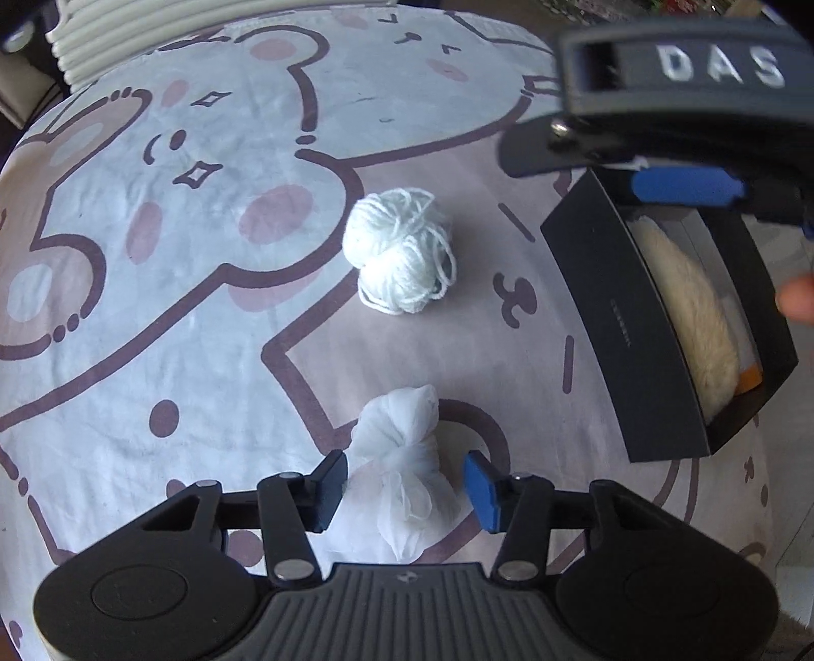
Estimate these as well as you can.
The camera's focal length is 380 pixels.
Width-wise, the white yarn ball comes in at 2.1 inches.
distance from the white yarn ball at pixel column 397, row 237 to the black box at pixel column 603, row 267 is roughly 4.9 inches
